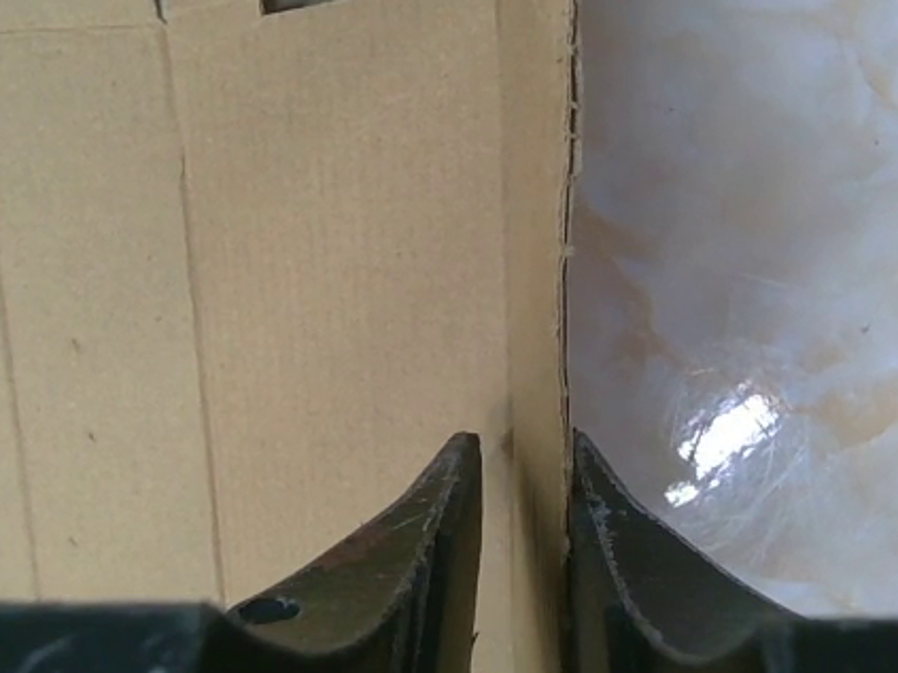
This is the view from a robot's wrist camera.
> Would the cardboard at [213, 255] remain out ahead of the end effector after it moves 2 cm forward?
Yes.
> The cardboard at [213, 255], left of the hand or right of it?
Left.
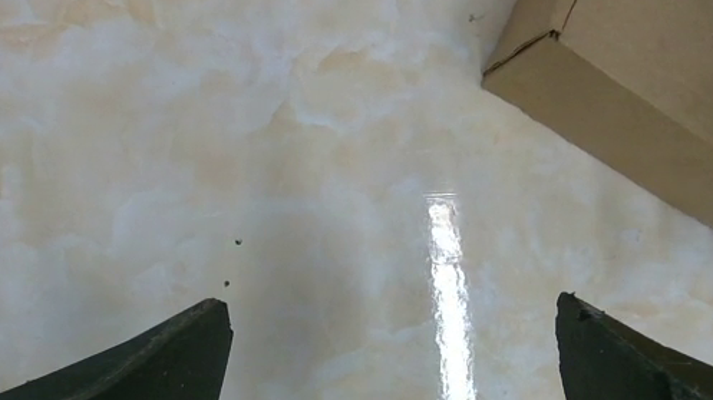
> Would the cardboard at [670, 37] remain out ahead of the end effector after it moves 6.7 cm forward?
Yes.
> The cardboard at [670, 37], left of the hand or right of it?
Right.
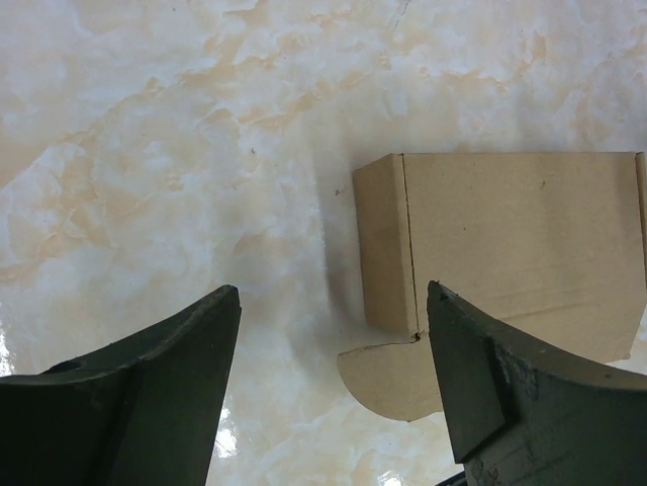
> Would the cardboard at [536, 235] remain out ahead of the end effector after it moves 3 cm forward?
Yes.
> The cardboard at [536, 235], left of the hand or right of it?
Right.
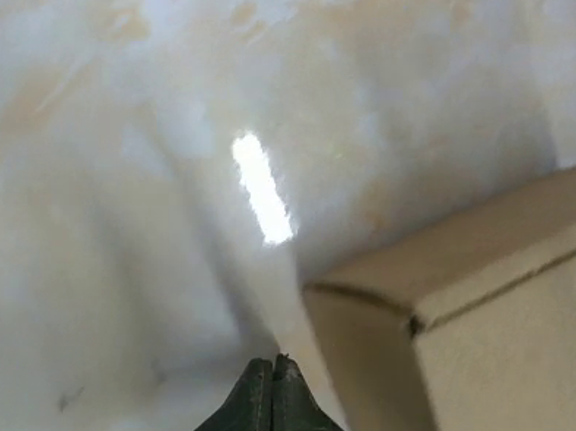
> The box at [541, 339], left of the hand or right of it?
Right.
